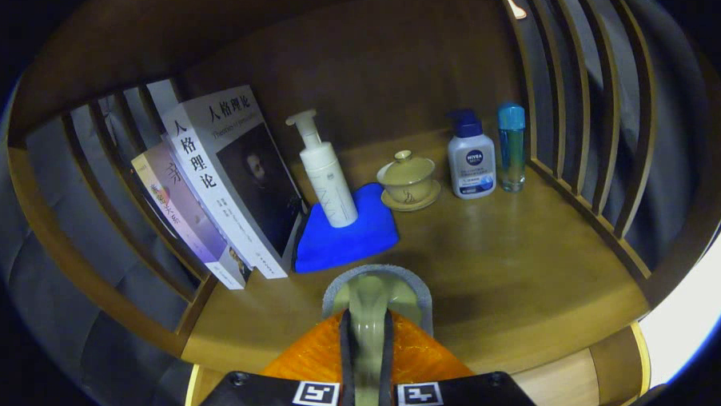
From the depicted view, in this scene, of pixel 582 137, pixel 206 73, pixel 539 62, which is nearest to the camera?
pixel 582 137

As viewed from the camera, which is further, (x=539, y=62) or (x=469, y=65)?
(x=469, y=65)

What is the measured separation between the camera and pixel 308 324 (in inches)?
9.82

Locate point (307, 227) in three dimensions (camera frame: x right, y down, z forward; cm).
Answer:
(-7.5, 3.9, 36.3)

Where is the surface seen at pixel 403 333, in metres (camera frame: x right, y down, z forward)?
(0.019, 0.068, 0.104)

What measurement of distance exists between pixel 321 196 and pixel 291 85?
0.645 ft

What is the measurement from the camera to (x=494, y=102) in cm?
33.5

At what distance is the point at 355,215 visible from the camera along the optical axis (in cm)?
35.4

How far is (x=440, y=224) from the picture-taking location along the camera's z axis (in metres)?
0.326

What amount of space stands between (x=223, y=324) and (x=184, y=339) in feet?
0.232

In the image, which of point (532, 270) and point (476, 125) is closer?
point (532, 270)

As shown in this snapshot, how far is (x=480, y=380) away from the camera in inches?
2.28

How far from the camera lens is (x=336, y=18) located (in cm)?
27.6

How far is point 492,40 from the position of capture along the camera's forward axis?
0.894 ft

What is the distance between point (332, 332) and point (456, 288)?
171 mm

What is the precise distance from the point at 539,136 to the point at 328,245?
36.4 cm

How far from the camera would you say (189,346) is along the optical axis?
238mm

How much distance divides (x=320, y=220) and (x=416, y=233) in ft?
0.456

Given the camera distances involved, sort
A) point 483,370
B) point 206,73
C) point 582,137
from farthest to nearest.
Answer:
1. point 206,73
2. point 582,137
3. point 483,370

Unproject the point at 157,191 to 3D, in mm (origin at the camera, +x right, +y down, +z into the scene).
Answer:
(-226, -17, 227)

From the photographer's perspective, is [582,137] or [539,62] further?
[539,62]

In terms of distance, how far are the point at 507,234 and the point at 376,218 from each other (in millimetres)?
166

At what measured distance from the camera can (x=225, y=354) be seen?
0.225 meters
